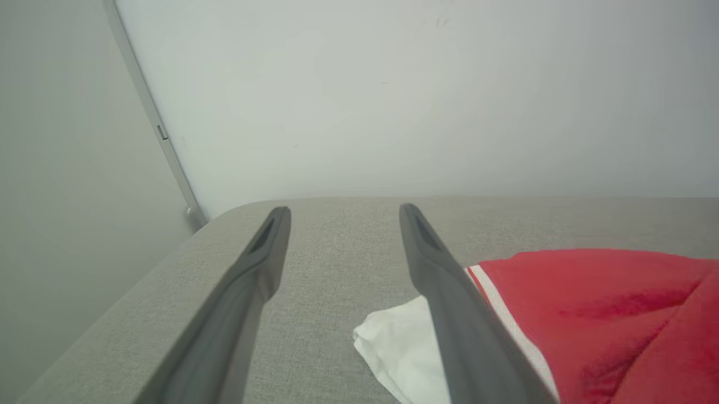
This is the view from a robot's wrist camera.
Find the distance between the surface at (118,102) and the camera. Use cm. 56.1 centimeters
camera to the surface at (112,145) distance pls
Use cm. 55.4 centimeters
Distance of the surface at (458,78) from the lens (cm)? 50.1 centimeters
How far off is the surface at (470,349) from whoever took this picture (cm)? 5.8 centimeters
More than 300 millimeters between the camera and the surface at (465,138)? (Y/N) Y
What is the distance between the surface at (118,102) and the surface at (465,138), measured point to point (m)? 0.726 meters
